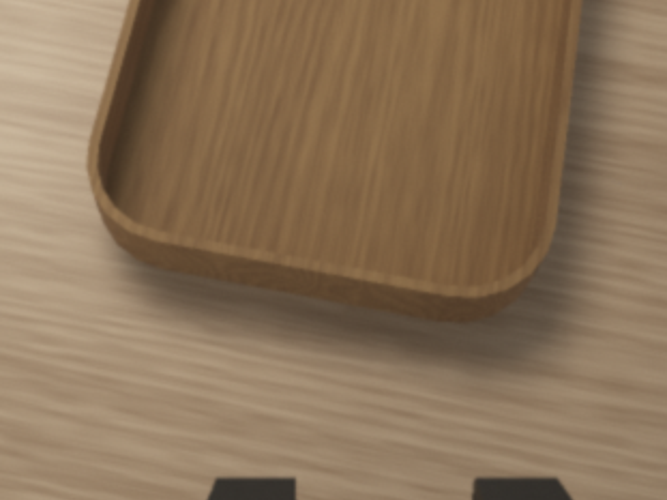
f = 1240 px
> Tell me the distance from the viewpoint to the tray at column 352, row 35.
13.4 inches
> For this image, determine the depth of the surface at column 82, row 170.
12.8 inches
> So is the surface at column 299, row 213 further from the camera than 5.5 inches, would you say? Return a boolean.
True
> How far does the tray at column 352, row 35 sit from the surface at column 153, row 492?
5.2 inches
